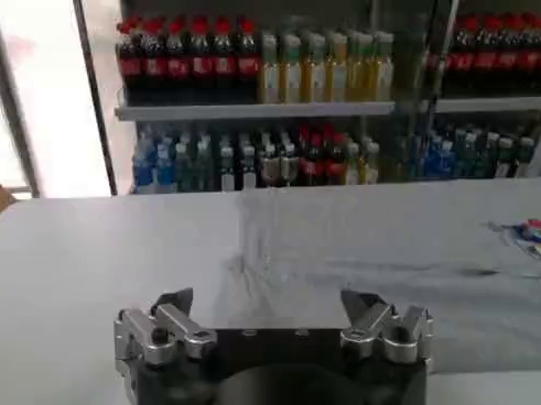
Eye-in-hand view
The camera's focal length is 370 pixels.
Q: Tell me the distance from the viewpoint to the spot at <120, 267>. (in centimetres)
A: The camera is 31.5 centimetres from the spot at <120, 267>.
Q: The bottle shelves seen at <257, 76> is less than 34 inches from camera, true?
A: No.
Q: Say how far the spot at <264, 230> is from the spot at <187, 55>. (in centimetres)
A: Approximately 88.3 centimetres.
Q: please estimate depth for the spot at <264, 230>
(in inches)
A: That's 14.8 inches.
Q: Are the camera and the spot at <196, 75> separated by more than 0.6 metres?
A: Yes.
